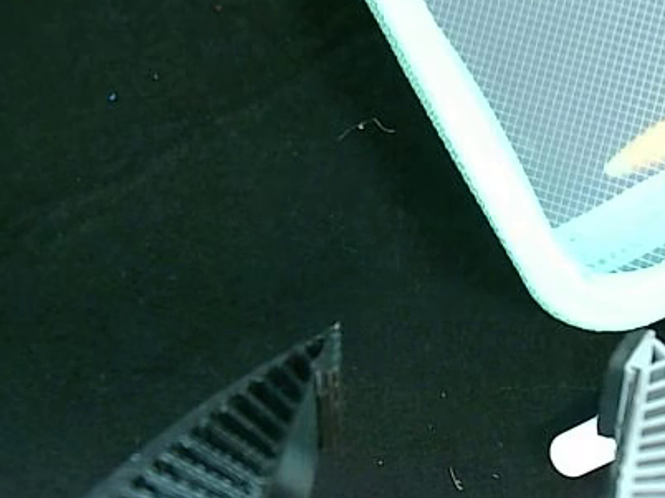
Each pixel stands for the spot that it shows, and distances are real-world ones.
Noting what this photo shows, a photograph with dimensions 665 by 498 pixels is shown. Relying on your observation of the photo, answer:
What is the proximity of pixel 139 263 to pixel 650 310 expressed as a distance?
0.13 m

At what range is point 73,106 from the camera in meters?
0.20

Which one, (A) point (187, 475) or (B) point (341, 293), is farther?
(B) point (341, 293)

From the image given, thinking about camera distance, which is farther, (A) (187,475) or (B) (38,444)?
(B) (38,444)

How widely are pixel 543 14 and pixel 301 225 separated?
8.0cm

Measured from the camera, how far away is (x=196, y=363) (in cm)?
20.6

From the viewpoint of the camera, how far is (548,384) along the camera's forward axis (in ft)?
0.62

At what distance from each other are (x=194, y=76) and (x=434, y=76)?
66 mm

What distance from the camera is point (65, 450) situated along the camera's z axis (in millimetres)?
215

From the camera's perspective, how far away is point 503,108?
184mm

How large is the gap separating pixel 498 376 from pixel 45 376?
0.402 ft

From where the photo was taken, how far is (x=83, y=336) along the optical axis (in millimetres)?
210

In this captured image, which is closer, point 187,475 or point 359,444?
point 187,475

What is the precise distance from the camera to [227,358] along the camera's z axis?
20.4 cm

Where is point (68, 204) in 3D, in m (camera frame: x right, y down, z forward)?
(-0.070, -0.012, 0.206)

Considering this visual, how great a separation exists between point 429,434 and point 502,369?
0.084 feet

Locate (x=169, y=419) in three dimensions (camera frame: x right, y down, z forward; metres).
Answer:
(-0.044, 0.046, 0.209)

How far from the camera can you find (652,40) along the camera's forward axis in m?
0.18

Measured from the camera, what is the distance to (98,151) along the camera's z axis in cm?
20.3

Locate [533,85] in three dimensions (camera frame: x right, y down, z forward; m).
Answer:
(0.050, -0.040, 0.182)
